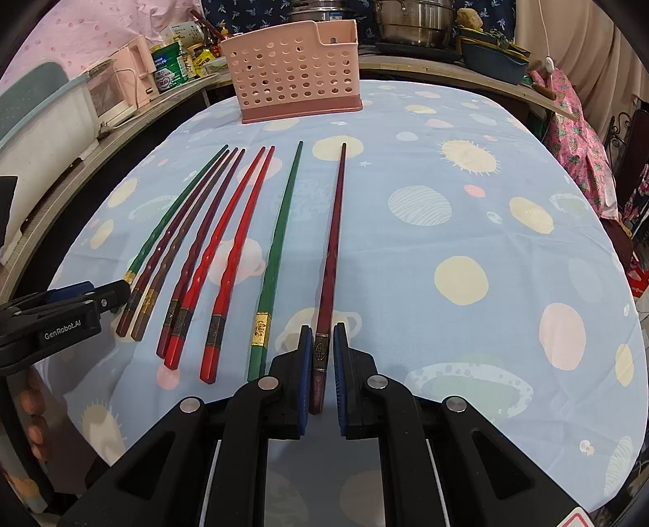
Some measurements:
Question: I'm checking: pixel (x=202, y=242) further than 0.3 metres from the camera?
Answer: No.

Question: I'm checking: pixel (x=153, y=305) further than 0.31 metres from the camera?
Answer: No.

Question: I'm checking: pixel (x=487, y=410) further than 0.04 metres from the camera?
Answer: Yes.

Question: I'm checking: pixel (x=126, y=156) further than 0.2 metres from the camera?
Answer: Yes.

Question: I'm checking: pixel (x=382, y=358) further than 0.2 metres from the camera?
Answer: No.

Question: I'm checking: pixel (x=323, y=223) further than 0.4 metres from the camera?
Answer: No.

